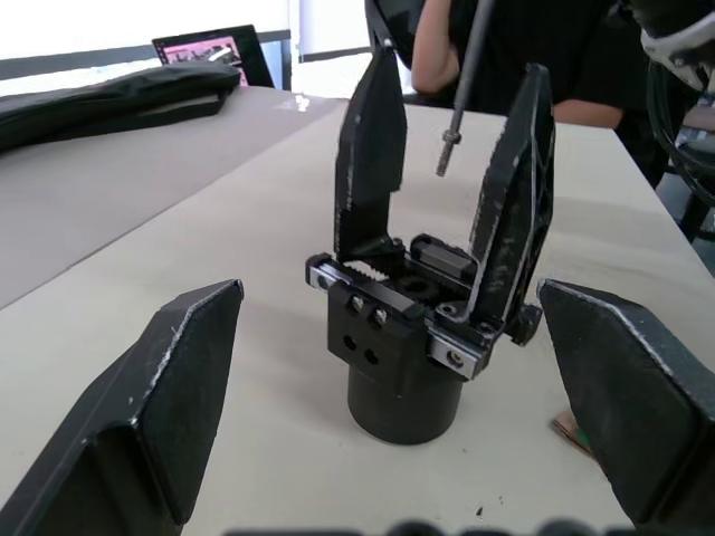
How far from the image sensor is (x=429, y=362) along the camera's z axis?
0.14 metres

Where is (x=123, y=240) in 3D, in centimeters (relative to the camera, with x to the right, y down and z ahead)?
(-16.0, -1.8, 29.7)

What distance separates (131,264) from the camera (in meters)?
0.27

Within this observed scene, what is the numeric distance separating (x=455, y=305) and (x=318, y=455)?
7.8 cm

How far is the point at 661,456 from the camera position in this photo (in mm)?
62

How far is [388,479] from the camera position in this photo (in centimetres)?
15.8

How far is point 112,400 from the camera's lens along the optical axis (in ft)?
0.20

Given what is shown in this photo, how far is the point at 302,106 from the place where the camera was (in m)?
0.65

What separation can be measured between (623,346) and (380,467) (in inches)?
4.54

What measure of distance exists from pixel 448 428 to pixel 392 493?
0.125ft

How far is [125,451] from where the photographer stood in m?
0.06

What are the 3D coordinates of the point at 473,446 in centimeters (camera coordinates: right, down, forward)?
(4.5, 7.0, 17.2)

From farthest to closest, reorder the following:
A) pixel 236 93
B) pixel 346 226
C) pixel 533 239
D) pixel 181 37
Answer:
1. pixel 181 37
2. pixel 236 93
3. pixel 346 226
4. pixel 533 239

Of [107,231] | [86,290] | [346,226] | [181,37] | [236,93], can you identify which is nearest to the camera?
[346,226]

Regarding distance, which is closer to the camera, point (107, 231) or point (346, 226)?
point (346, 226)

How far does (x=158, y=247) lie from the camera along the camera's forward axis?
0.957 feet

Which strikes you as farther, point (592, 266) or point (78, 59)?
point (78, 59)

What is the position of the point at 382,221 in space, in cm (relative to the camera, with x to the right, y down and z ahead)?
(1.0, -1.8, 17.1)

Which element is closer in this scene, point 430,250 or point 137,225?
point 430,250

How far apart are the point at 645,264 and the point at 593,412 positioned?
0.27m

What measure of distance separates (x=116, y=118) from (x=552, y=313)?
55.6 centimetres

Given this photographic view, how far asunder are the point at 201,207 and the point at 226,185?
4.5 centimetres

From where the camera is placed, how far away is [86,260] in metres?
0.27
